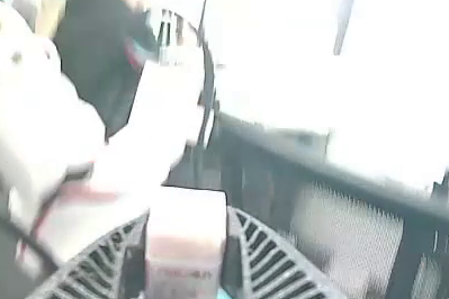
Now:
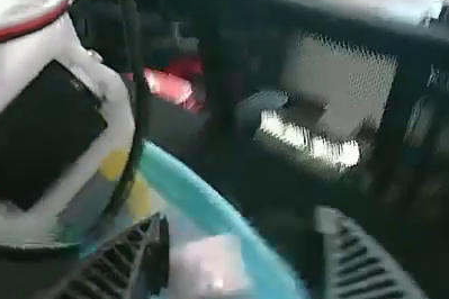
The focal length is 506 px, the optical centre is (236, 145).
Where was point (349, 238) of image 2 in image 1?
on the gripper
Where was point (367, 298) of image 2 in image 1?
on the gripper
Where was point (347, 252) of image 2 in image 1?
on the gripper
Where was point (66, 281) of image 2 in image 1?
on the gripper
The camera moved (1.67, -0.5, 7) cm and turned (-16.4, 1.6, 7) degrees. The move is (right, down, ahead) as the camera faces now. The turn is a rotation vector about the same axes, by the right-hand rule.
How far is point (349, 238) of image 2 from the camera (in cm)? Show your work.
In image 1: it moves with the camera, so can't triangulate
Estimated depth: about 10.6 cm
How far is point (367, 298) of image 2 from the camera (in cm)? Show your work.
In image 1: it moves with the camera, so can't triangulate
Estimated depth: about 9.2 cm
